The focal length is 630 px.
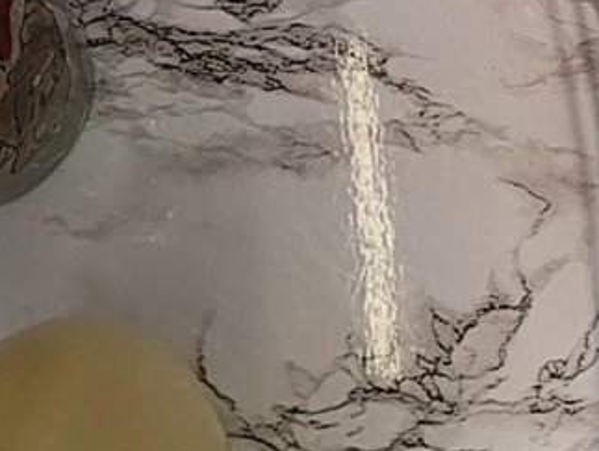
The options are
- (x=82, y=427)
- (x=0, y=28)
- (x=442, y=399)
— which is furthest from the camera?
(x=442, y=399)

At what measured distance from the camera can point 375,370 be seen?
0.548ft

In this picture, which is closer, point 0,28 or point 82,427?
point 82,427

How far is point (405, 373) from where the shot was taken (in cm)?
16.7

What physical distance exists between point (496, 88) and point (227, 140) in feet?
0.264

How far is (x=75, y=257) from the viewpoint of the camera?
17.1 cm

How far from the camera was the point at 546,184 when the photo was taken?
175mm

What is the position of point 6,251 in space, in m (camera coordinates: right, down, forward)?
(-0.086, 0.006, 0.171)

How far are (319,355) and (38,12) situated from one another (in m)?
0.112

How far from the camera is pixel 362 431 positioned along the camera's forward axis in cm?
16.5

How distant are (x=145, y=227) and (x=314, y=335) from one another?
0.183 feet

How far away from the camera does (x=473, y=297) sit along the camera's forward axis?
170 millimetres

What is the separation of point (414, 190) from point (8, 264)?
0.391 ft

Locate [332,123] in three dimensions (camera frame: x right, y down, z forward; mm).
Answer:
(10, -29, 177)

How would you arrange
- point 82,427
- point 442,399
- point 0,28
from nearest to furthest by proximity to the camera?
point 82,427, point 0,28, point 442,399

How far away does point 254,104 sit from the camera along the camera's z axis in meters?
0.177

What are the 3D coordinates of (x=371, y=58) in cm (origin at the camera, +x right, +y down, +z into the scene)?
(2.1, -4.9, 18.0)

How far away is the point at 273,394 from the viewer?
0.166 metres

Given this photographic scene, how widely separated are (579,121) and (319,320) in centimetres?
10.0

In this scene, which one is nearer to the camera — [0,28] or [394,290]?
[0,28]

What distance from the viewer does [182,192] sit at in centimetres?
17.4

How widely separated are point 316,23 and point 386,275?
0.252ft
